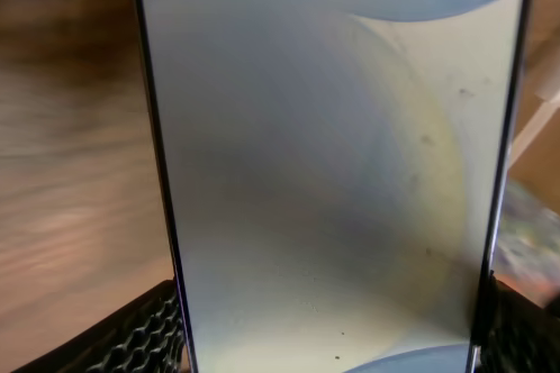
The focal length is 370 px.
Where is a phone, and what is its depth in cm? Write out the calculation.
Location: (330, 171)
Endpoints: (161, 170), (505, 170)
Apparent span = 505 − 161 = 344 px
Real span ≈ 7.4 cm
Distance from the camera = focal length × real span ÷ apparent span = 370 × 7.4 ÷ 344 = 8.0 cm
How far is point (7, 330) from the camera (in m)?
0.138
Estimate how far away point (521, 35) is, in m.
0.069
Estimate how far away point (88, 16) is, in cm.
8.0
